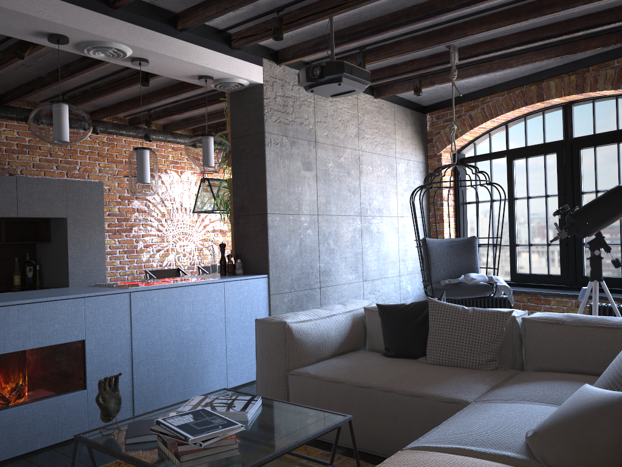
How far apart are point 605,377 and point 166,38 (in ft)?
10.8

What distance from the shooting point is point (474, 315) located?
3.01 m

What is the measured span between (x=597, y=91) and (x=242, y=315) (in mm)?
3781

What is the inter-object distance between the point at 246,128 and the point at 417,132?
2720 mm

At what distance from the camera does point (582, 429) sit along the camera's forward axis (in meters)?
1.61

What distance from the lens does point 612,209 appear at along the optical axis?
162 inches

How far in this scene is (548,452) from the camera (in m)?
1.65

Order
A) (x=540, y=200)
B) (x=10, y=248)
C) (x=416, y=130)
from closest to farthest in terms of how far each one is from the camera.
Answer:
(x=10, y=248)
(x=416, y=130)
(x=540, y=200)

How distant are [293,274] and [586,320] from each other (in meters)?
2.43

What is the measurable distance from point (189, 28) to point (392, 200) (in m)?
3.06

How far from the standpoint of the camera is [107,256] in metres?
6.58

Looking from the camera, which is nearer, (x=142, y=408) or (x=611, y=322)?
(x=611, y=322)

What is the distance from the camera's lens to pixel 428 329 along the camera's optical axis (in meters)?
3.17

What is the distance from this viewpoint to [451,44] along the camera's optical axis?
14.9 feet

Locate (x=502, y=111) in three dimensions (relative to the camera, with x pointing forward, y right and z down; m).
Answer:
(5.77, 2.05, -1.34)

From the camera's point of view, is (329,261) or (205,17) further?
(329,261)

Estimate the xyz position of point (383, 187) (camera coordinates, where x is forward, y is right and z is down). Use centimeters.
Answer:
(588, 79, -54)

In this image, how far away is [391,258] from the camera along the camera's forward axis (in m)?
5.97

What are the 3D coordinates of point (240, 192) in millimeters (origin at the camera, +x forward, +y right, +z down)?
(4617, -601, -381)

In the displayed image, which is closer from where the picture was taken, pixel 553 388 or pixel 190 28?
pixel 553 388

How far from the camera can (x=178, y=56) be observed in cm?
377

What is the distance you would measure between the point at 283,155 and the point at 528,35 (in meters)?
2.18

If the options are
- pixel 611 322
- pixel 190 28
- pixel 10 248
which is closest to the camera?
pixel 611 322
